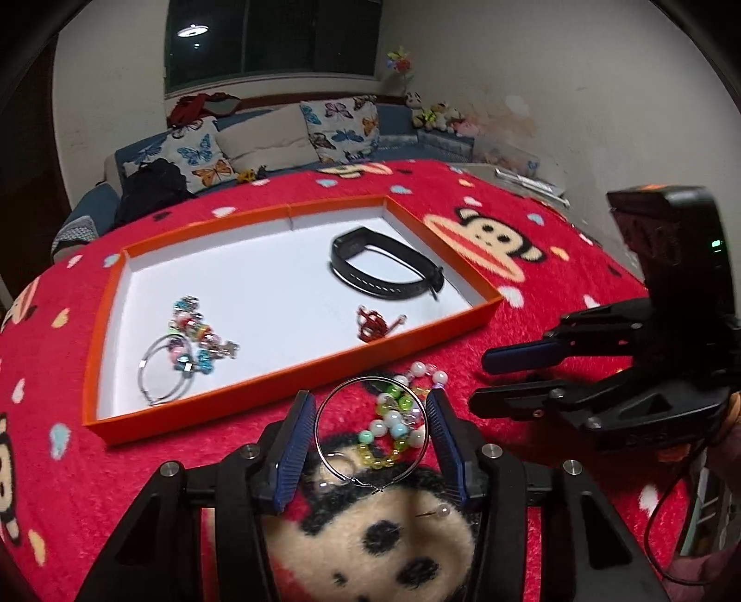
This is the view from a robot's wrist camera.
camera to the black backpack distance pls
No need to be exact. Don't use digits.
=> Nine hundred twenty-six millimetres
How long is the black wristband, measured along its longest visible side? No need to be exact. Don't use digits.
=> One hundred one millimetres
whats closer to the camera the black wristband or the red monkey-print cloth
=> The red monkey-print cloth
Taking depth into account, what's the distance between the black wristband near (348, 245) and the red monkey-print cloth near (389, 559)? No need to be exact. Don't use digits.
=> Two hundred thirty-six millimetres
